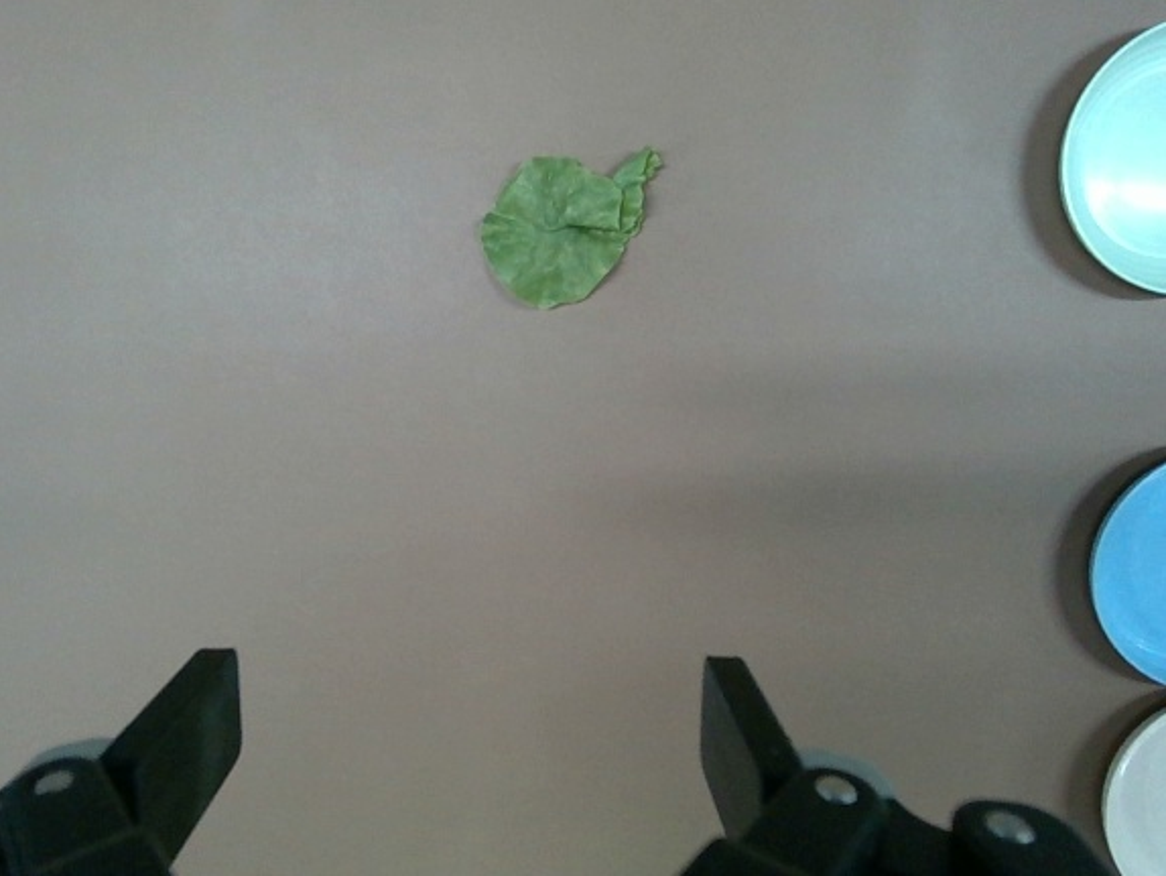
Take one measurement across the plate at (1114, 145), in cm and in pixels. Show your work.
Actual size ≈ 15.4 cm
Edges: (1113, 55), (1113, 273)
Apparent size = 273 − 55 = 218 px
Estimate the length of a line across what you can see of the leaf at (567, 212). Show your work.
Actual size ≈ 9.9 cm
Edges: (514, 178), (624, 248)
Apparent size = √((624 − 514)² + (248 − 178)²) = 130 px
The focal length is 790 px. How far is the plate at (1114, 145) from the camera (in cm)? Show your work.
Depth = focal length × actual size ÷ apparent size = 790 × 15.4 ÷ 218 = 55.8 cm
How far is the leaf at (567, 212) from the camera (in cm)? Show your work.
Depth = focal length × actual size ÷ apparent size = 790 × 9.9 ÷ 130 = 60.2 cm
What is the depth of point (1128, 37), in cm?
57.4
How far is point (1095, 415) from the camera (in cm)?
60.5
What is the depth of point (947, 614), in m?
0.63
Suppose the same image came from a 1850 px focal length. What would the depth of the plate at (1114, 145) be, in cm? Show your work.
Depth = focal length × actual size ÷ apparent size = 1850 × 15.4 ÷ 218 = 130.7 cm
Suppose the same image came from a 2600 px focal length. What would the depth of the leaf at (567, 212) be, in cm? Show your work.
Depth = focal length × actual size ÷ apparent size = 2600 × 9.9 ÷ 130 = 198.0 cm
